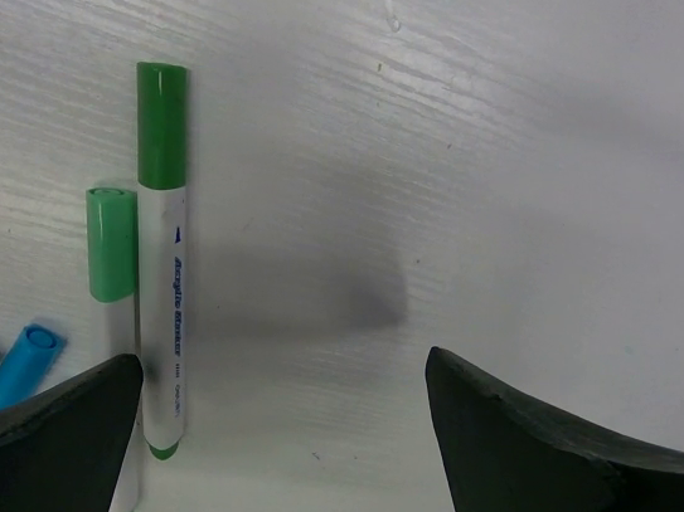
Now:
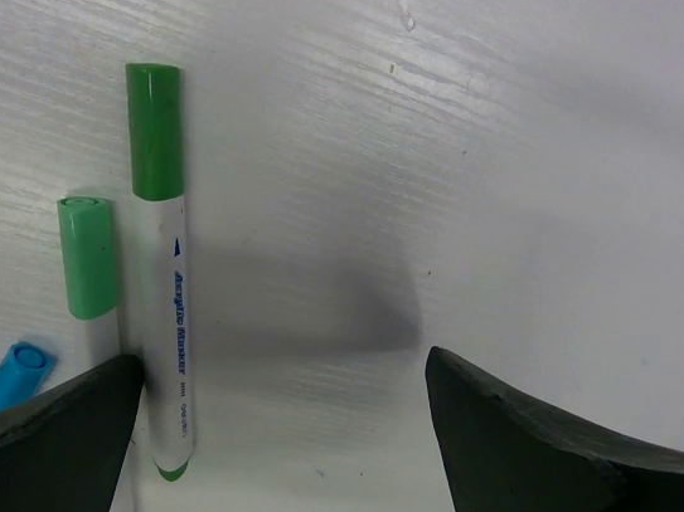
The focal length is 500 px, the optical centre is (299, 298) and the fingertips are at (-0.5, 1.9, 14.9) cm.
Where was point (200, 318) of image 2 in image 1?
[199, 303]
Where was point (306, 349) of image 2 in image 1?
[300, 333]
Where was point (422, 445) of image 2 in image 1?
[415, 430]
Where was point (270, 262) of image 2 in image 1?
[265, 249]
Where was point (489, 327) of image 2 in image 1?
[478, 315]
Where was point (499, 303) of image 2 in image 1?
[487, 292]
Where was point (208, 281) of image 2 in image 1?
[208, 267]
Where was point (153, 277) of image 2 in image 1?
[154, 262]
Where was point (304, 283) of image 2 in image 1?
[297, 270]
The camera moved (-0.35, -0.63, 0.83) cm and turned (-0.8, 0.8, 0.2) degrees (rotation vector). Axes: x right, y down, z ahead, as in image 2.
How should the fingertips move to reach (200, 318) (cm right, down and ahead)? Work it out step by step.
In image 1: (199, 303)
Lens distortion: small
With the camera's turn undone = (199, 303) rotated by (0.8, -0.8, -0.2) degrees = (192, 296)
Shift in y = 296 − 318 = -22 px
Pixels from centre = 296 − 298 = -2 px
Depth = (focal length × move down − pixels from centre × move ahead) / shift = (500 × (-0.63) − (-2) × 0.83) / (-22) = (-315 − (-1.66)) / (-22) = -313.34 / (-22) = 14.2 cm
Right of the camera = (x − centre x) × depth / focal length = (200 − 299) × 14.2 / 500 = -2.8 cm
Down from the camera = (y − centre y) × depth / focal length = (318 − 298) × 14.2 / 500 = 0.6 cm
Offset = (right, down, depth) − fingertips = (-2.8, 0.6, 14.2) − (-0.5, 1.9, 14.9) = (-2.3, -1.3, -0.7) cm
Would the fingertips close on that exact spot? maybe
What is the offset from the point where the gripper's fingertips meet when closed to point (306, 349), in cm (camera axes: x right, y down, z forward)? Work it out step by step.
In image 1: (300, 333)
Lens distortion: small
With the camera's turn undone = (300, 333) rotated by (0.8, -0.8, -0.2) degrees = (293, 326)
Shift in y = 326 − 349 = -23 px
Pixels from centre = 326 − 298 = 28 px
Depth = (focal length × move down − pixels from centre × move ahead) / shift = (500 × (-0.63) − 28 × 0.83) / (-23) = (-315 − 23.24) / (-23) = -338.24 / (-23) = 14.7 cm
Right of the camera = (x − centre x) × depth / focal length = (306 − 299) × 14.7 / 500 = 0.2 cm
Down from the camera = (y − centre y) × depth / focal length = (349 − 298) × 14.7 / 500 = 1.5 cm
Offset = (right, down, depth) − fingertips = (0.2, 1.5, 14.7) − (-0.5, 1.9, 14.9) = (0.7, -0.4, -0.2) cm
Would the fingertips close on that exact spot? yes
